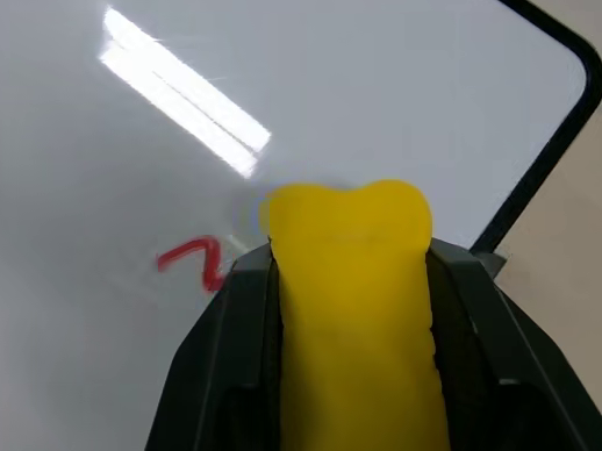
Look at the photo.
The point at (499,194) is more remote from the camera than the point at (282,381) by 43 millimeters.
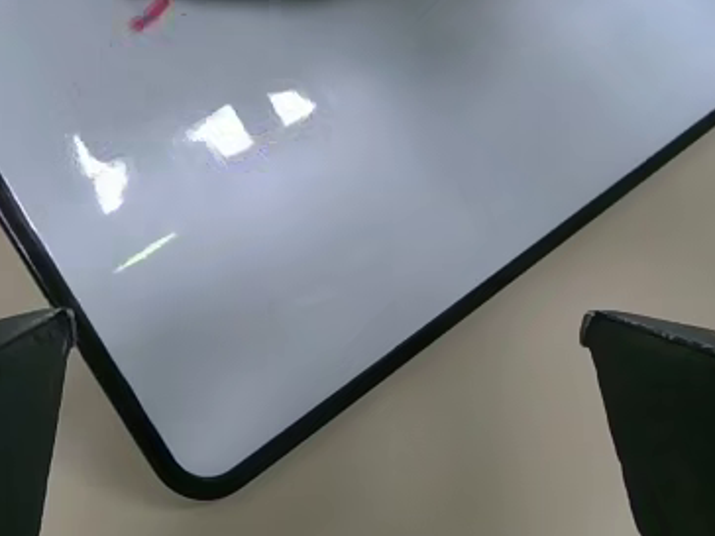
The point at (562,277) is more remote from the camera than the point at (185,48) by 38 millimeters.
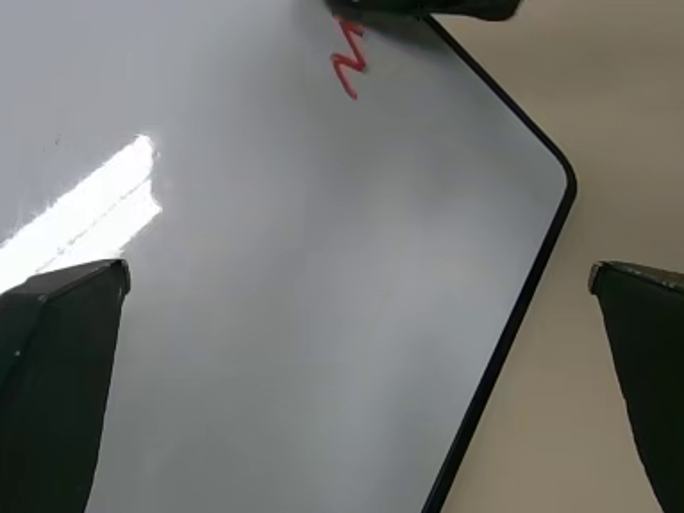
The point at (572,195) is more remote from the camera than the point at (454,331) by 61 millimeters.
